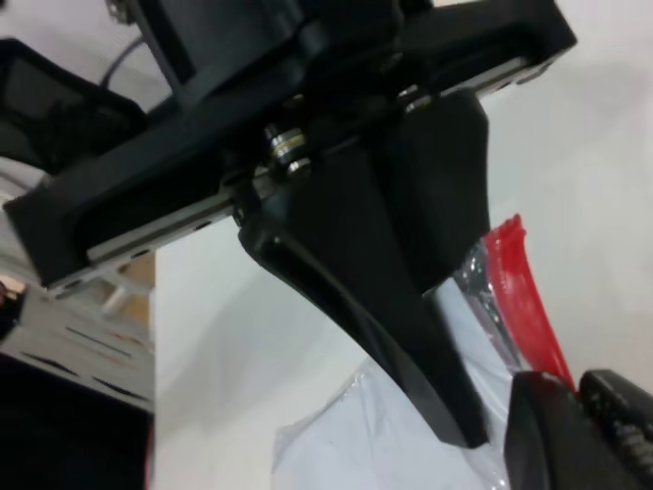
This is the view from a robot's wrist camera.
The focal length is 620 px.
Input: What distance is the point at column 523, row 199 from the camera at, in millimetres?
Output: 280 mm.
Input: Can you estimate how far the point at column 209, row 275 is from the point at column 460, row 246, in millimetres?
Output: 367 mm.
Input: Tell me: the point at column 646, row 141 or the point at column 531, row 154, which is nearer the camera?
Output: The point at column 646, row 141.
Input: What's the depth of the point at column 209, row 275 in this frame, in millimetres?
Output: 483 mm.
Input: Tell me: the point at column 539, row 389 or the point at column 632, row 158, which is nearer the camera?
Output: The point at column 539, row 389.
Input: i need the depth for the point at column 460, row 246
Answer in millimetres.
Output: 136 mm.
